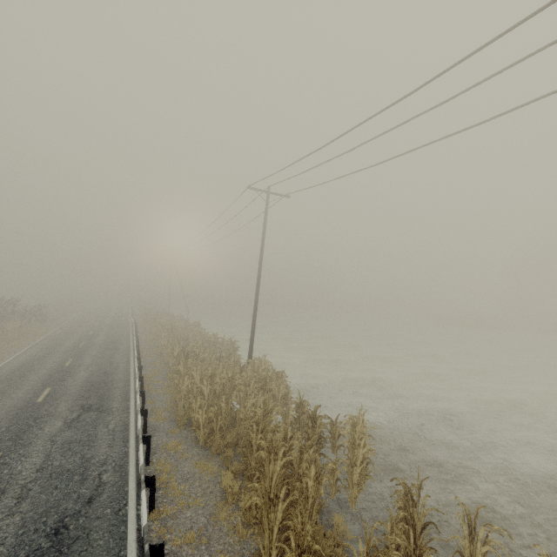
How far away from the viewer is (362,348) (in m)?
30.2

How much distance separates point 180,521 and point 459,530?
6.97m

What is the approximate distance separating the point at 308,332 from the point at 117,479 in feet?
111

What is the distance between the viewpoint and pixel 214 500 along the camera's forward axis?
7336 millimetres

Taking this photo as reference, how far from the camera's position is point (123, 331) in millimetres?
30438

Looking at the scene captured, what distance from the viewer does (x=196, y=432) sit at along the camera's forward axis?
32.2ft

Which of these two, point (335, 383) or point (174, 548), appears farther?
point (335, 383)

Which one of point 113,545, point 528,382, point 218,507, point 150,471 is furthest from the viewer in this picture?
point 528,382

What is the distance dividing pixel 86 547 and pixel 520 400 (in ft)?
69.3

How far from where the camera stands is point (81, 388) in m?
13.8

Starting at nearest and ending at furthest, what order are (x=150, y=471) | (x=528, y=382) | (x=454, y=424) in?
(x=150, y=471) → (x=454, y=424) → (x=528, y=382)

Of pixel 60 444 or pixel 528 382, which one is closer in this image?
pixel 60 444

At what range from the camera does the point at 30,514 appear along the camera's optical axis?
638 cm

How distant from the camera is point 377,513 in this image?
7.46 metres

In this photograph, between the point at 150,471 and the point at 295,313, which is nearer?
the point at 150,471

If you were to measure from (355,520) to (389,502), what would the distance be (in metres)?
1.32

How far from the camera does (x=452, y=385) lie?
61.8 feet

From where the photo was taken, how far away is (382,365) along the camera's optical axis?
23.5m

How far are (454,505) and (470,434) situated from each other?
5.15 meters

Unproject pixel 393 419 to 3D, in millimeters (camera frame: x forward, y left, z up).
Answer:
(13062, -5409, -6592)

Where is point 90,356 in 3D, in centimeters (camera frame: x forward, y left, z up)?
(1969, 1332, -551)
